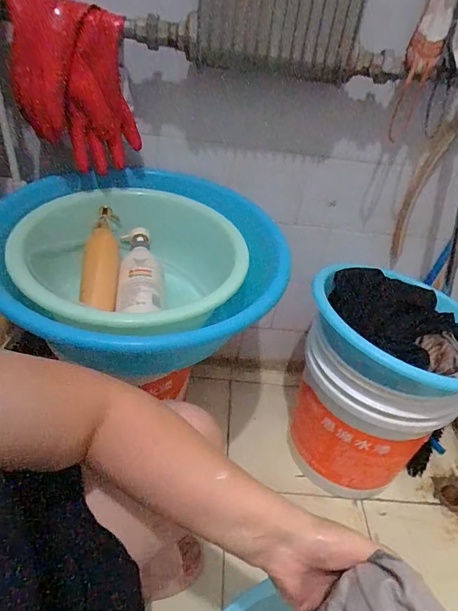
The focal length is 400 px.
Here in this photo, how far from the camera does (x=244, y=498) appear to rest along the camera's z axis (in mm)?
346

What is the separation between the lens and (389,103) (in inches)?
27.68

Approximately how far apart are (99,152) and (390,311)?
63.0cm

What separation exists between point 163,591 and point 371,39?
3.411 ft

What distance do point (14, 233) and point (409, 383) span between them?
0.670 m

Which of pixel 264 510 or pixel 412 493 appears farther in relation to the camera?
pixel 412 493

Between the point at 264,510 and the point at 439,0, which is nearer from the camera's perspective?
the point at 264,510

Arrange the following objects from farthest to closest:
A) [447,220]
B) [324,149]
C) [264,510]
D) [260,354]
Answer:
[260,354]
[447,220]
[324,149]
[264,510]

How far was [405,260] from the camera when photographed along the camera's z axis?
93.8 cm

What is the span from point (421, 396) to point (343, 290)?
24.2 cm

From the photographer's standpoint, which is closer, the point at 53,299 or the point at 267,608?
the point at 53,299

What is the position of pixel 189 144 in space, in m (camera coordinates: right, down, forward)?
(-0.079, -0.320, 0.788)

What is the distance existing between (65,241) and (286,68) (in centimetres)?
47.2

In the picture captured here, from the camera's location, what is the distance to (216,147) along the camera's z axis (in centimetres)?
78.7

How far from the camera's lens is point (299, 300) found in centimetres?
101.7

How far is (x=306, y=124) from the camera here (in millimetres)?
736

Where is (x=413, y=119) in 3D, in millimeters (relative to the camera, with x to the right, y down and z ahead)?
(324, -327, 699)

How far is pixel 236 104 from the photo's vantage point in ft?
2.284

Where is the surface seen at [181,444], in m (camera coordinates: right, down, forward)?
(-0.043, 0.127, 0.363)

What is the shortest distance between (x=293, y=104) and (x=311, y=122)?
0.176ft

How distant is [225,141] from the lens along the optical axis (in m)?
0.769

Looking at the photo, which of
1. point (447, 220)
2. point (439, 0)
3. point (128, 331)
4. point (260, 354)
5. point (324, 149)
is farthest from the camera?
point (260, 354)

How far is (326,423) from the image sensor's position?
776 millimetres
